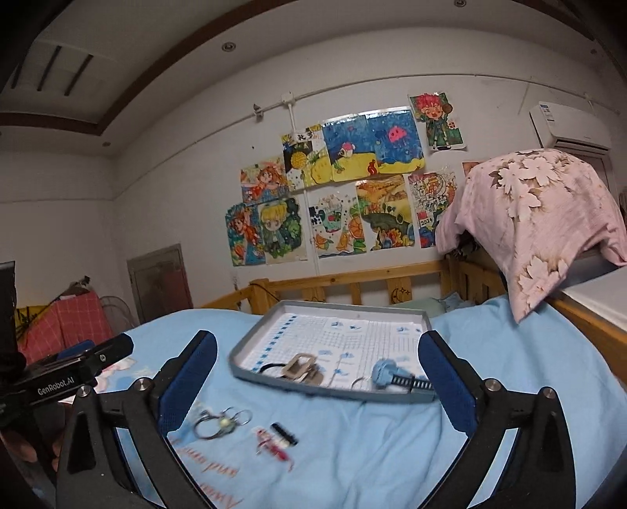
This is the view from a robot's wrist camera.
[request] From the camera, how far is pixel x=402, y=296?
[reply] roughly 113 centimetres
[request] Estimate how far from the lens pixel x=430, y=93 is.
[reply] roughly 96 centimetres
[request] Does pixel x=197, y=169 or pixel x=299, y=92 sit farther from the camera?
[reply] pixel x=197, y=169
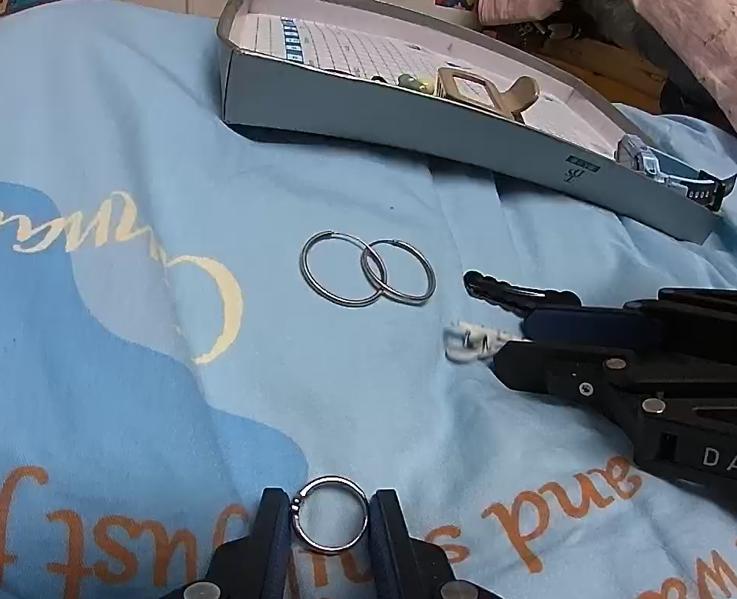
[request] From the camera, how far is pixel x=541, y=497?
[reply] roughly 10 centimetres
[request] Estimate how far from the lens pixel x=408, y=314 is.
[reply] roughly 15 centimetres
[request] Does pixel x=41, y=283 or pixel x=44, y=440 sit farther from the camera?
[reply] pixel x=41, y=283
